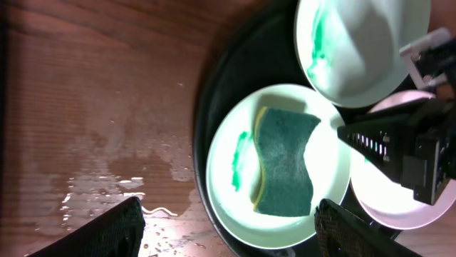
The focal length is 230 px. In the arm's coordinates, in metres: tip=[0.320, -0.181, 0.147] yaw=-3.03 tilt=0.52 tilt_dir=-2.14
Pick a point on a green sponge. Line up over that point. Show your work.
Green sponge: pixel (283, 128)
Going straight down, the gripper lands at: (177, 152)
Gap right in the image: about 0.103 m
Gap up in the image: about 0.028 m
Image right, in the arm's axes = (cos(yaw), sin(yaw)) = (cos(-3.03), sin(-3.03)) = (-0.994, -0.111)
Image up, in the arm's axes = (-sin(yaw), cos(yaw)) = (0.111, -0.994)
Move = gap right * image right + gap up * image up = 0.103 * (-0.994, -0.111) + 0.028 * (0.111, -0.994) = (-0.099, -0.039) m
New position = tip + move = (0.320, -0.181) + (-0.099, -0.039) = (0.221, -0.220) m
Length of the move = sqrt((-0.099)^2 + (-0.039)^2) = 0.106 m
Lined up to begin with (within 0.02 m)? 0.106 >= 0.02, so no
